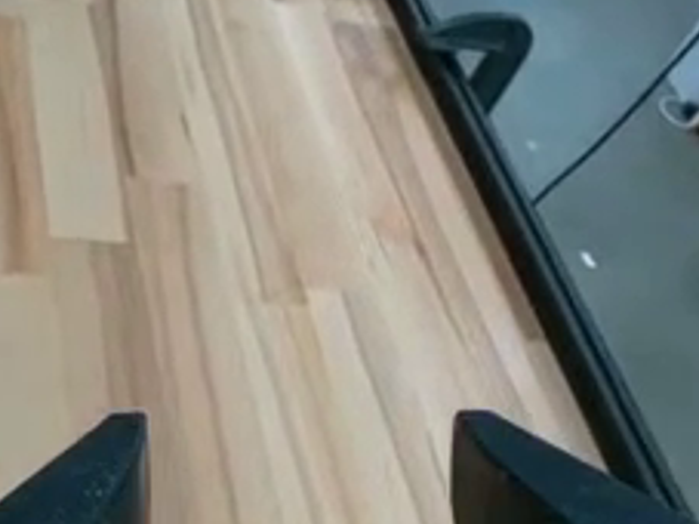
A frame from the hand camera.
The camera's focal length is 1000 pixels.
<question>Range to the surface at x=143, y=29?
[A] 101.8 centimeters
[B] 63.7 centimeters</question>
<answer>B</answer>
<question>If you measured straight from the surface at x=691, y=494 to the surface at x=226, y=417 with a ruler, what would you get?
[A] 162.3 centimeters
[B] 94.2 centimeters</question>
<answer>A</answer>
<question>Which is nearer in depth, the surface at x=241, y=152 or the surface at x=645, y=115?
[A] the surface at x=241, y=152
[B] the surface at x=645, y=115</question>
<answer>A</answer>
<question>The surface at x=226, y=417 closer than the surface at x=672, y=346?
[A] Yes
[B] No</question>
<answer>A</answer>
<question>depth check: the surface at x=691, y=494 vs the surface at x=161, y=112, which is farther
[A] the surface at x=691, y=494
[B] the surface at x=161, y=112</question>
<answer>A</answer>
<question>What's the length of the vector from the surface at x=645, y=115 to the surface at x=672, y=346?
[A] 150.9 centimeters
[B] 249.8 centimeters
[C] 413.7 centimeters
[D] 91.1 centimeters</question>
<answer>D</answer>
